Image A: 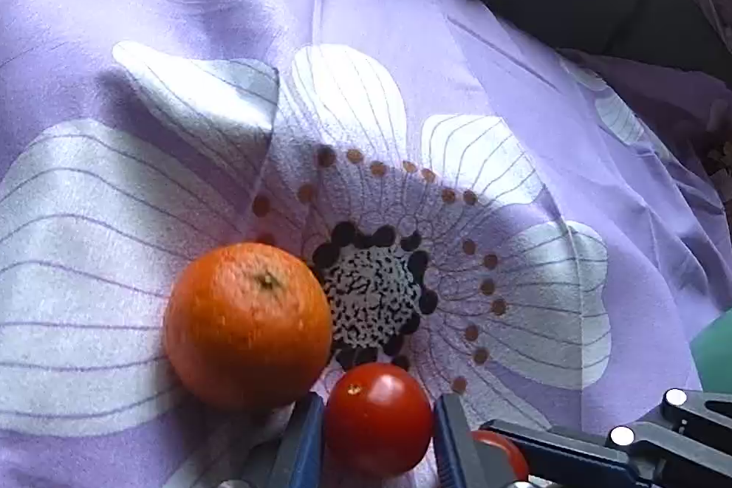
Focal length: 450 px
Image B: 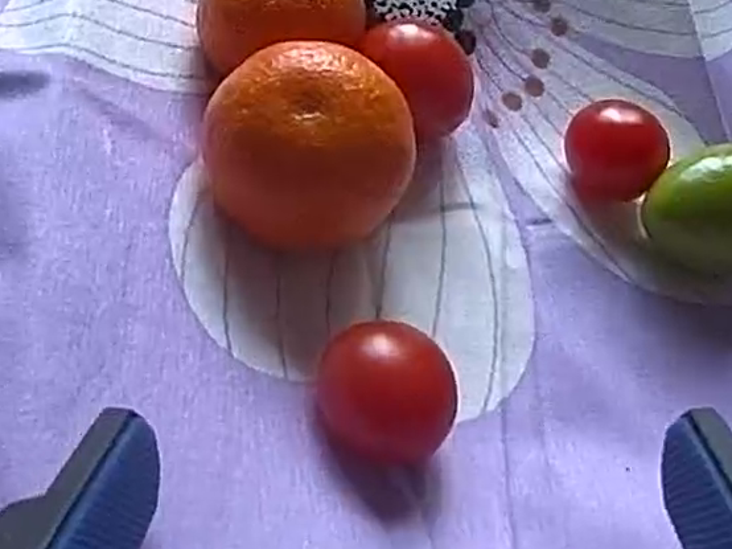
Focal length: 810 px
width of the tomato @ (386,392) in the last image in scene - 2.7 cm
